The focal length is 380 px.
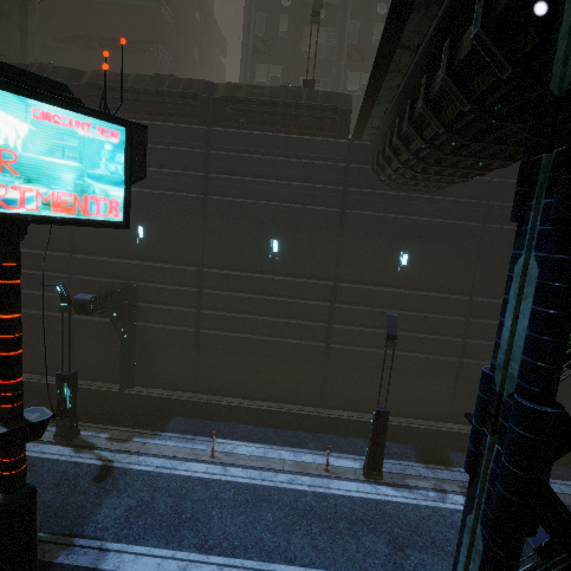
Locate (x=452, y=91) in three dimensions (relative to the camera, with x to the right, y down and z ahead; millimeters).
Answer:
(2657, -3077, 5922)

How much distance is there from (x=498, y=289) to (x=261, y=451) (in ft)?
39.3

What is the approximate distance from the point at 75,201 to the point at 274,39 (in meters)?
24.5

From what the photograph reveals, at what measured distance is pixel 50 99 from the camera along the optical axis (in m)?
4.68

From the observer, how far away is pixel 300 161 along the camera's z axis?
52.5 ft

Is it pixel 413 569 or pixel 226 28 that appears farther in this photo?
pixel 226 28

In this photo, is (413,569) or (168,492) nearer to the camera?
(413,569)

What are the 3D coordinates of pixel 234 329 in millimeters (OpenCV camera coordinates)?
(-2270, 1995, 17312)

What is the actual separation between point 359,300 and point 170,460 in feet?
31.5

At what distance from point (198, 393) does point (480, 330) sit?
13.2m

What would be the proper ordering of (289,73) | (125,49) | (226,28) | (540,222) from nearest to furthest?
(540,222)
(289,73)
(125,49)
(226,28)

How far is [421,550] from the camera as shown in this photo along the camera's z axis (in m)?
9.80

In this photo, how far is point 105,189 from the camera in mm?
5411

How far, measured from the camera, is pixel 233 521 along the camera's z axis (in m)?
10.4

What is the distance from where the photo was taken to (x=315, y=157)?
16.0 metres

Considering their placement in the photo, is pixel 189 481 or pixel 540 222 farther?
pixel 189 481

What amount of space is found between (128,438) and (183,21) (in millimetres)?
30748

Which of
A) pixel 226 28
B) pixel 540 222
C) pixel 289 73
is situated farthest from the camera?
pixel 226 28

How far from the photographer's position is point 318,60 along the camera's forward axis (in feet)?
85.1

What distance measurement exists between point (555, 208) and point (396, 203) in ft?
43.0

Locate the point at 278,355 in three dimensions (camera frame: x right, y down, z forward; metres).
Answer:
(-0.29, 3.20, 17.29)

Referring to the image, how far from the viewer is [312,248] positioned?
16.7m

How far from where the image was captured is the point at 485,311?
16043mm
